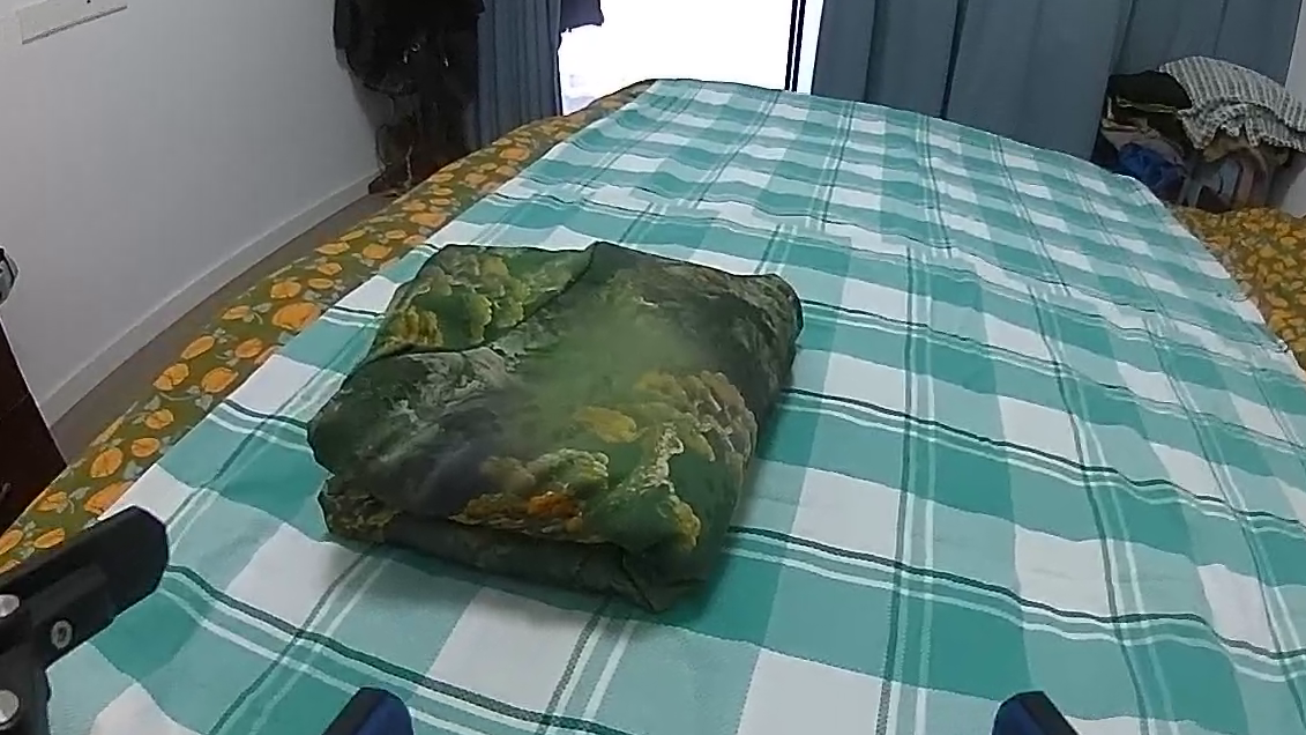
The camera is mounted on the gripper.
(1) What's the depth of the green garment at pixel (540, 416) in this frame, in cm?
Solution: 41.3 centimeters.
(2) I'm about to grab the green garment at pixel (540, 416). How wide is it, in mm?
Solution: Maybe 265 millimeters.
